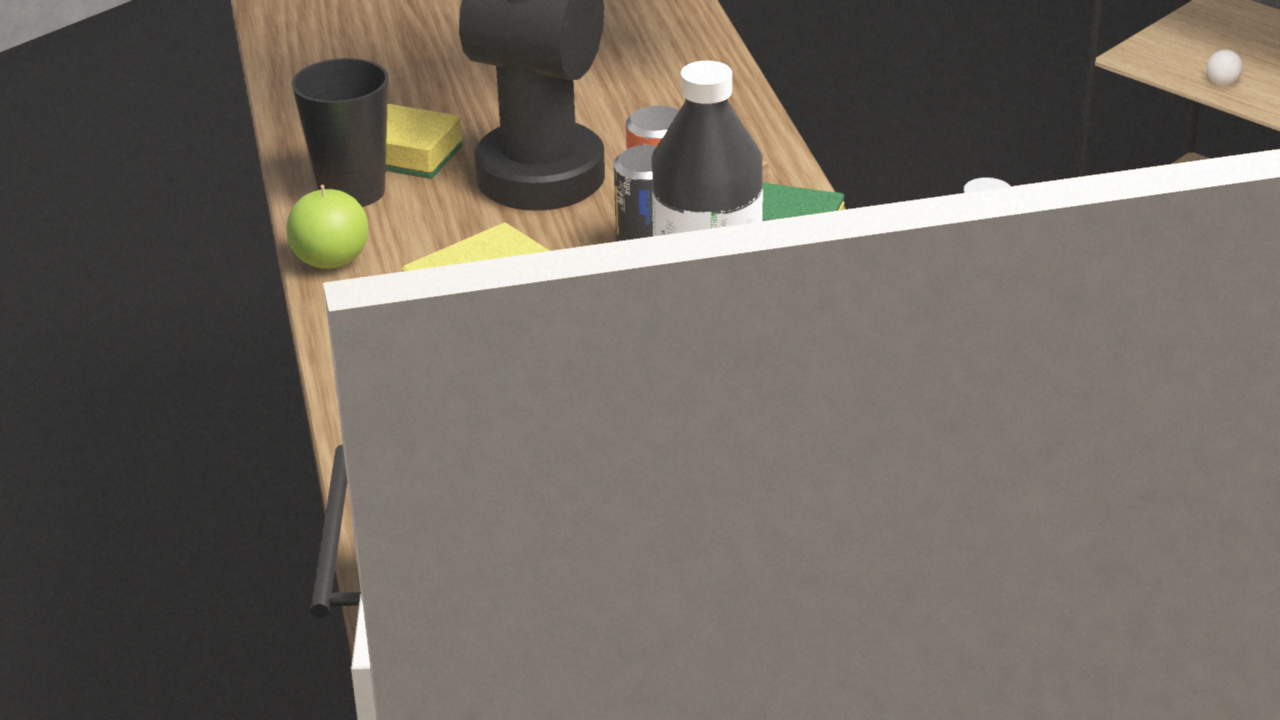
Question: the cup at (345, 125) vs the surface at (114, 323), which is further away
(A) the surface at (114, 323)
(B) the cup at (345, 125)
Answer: (A)

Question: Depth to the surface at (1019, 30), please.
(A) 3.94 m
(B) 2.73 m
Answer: (A)

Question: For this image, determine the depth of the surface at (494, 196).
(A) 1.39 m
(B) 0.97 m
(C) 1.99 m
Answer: (C)

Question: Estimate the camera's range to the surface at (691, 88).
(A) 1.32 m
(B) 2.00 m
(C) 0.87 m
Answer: (A)

